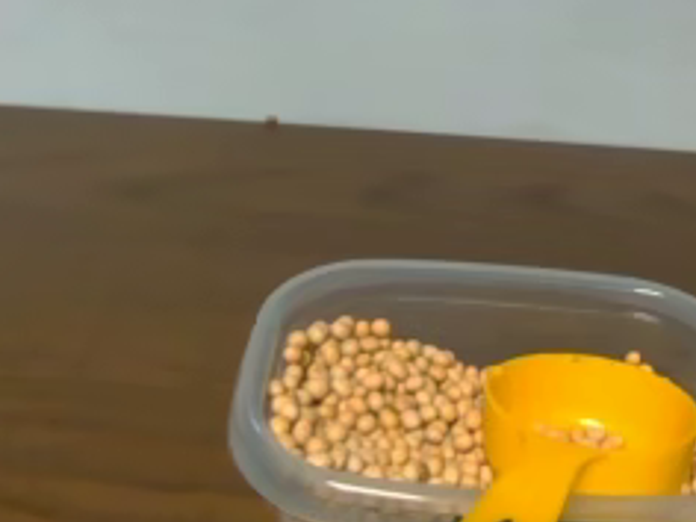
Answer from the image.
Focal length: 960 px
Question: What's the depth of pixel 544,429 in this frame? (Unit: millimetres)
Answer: 296 millimetres, roughly.

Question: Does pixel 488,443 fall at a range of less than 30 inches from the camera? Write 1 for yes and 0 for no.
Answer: 1

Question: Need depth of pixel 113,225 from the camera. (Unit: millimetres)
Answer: Estimated at 494 millimetres.

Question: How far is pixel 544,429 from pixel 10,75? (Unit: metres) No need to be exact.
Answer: Looks like 0.44 metres.

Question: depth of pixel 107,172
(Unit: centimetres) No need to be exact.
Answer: That's 55 centimetres.

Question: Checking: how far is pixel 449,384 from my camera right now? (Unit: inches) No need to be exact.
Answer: It's about 12 inches away.

